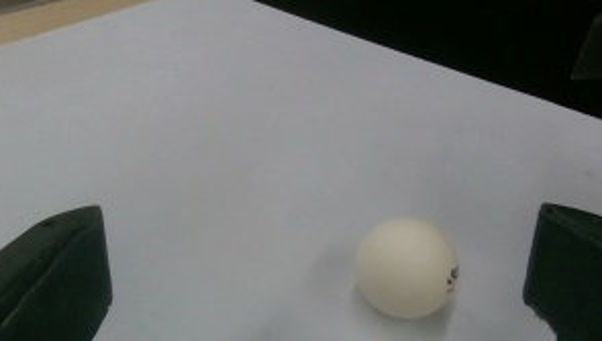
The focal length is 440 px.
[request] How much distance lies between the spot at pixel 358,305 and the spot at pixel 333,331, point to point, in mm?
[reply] approximately 18 millimetres
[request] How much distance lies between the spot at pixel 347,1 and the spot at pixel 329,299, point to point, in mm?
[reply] approximately 784 millimetres
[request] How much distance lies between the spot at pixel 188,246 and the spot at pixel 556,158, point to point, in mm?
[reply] approximately 247 millimetres
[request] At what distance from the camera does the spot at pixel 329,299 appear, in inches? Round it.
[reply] approximately 7 inches
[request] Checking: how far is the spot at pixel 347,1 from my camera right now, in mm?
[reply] approximately 872 millimetres
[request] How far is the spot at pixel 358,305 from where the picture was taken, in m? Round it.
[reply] approximately 0.19 metres
